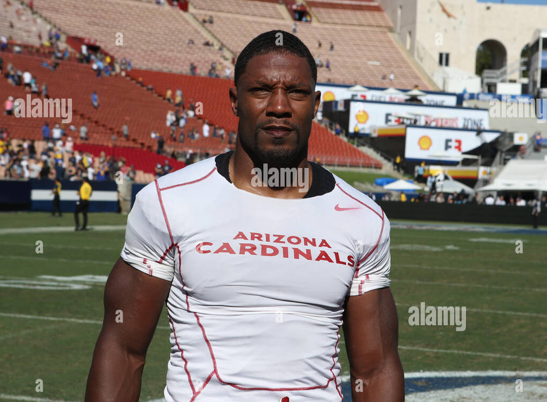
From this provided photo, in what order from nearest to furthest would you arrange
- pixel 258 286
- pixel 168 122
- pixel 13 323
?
pixel 258 286
pixel 13 323
pixel 168 122

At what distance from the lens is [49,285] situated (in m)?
11.9

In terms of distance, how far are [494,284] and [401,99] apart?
40.5 m

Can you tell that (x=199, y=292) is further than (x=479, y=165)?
No

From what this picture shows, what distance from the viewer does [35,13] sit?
51114 millimetres

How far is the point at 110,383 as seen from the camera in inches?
96.8

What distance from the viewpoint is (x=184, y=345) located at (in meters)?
2.46

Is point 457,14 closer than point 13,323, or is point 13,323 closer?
point 13,323

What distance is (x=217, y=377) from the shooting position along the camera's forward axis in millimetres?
2396

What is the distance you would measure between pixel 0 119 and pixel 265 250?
114 ft

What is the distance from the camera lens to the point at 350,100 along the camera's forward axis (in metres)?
50.0

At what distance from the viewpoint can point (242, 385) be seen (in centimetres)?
239

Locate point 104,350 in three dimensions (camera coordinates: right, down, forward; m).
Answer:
(-0.51, 0.45, 2.51)

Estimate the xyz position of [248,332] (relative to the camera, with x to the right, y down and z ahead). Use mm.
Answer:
(-72, 384, 2402)

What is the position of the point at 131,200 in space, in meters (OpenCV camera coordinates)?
(-5.48, -0.03, 31.92)

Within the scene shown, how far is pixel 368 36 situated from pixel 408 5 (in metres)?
4.80

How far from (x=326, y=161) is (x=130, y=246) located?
134 feet

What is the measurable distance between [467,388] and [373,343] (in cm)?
425

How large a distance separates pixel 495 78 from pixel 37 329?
2491 inches

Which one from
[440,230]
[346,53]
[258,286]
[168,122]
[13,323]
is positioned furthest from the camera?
[346,53]

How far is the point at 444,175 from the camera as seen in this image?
42936 millimetres

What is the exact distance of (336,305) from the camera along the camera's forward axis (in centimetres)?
252

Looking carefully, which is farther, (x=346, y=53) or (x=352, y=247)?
(x=346, y=53)
